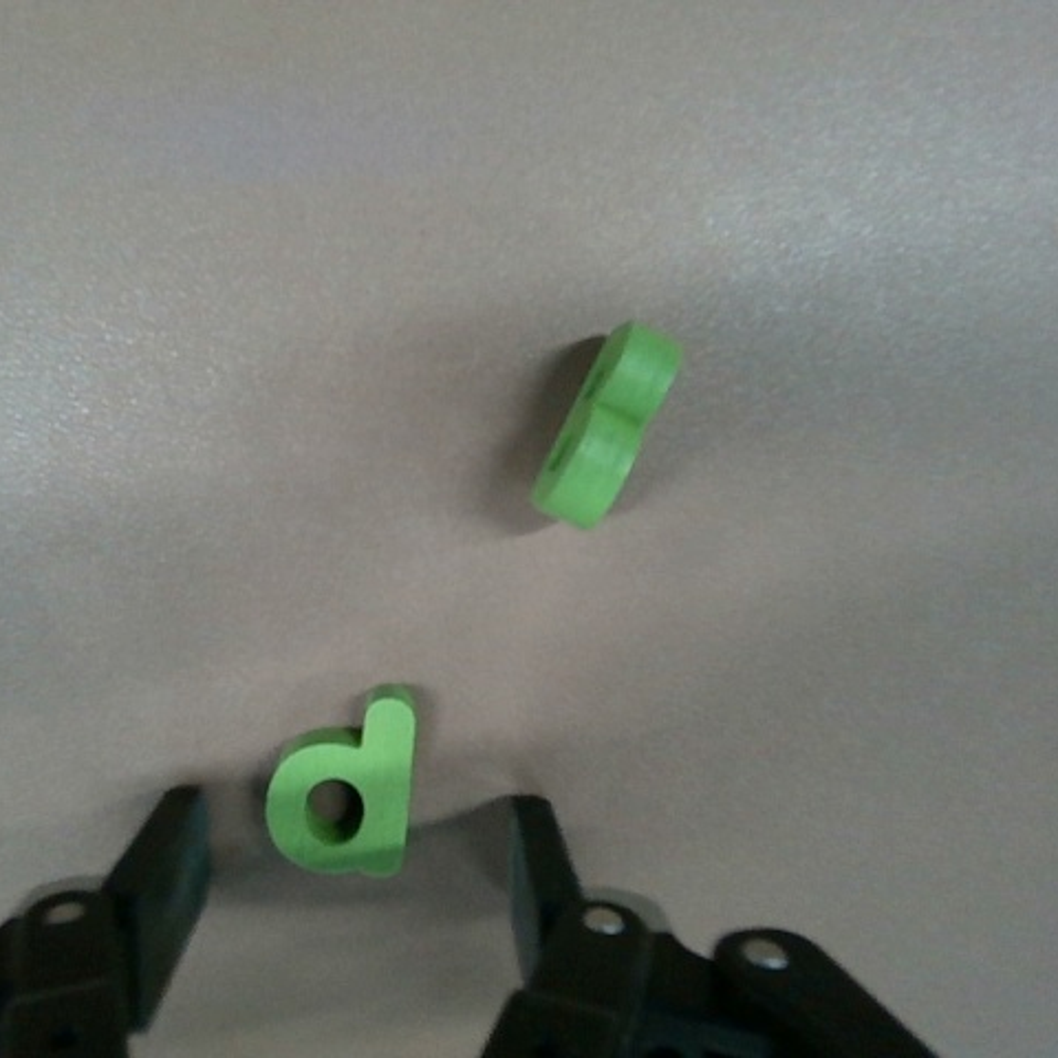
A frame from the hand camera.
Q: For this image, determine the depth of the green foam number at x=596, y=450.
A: About 12.0 cm
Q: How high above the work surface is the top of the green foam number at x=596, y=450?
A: About 2.3 cm
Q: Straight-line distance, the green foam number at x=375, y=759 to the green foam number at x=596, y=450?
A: About 6.3 cm
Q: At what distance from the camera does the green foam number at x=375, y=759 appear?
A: About 14.3 cm
